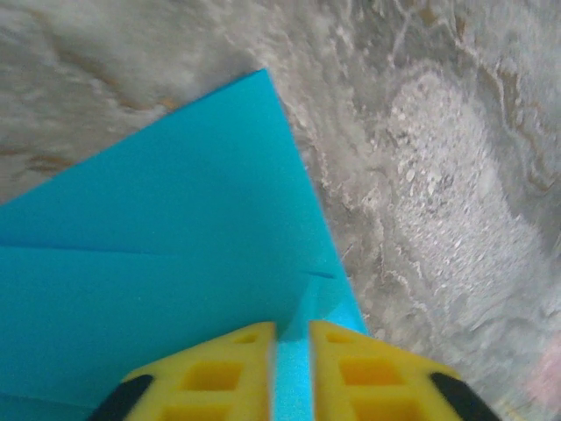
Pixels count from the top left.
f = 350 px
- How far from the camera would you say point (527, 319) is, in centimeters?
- Estimated at 20.0 cm.
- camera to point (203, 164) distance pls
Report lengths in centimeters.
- The camera is 6.9 cm from point (203, 164).
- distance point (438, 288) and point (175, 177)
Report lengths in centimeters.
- Roughly 11.3 cm.
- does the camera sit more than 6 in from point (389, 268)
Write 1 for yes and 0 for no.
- 0
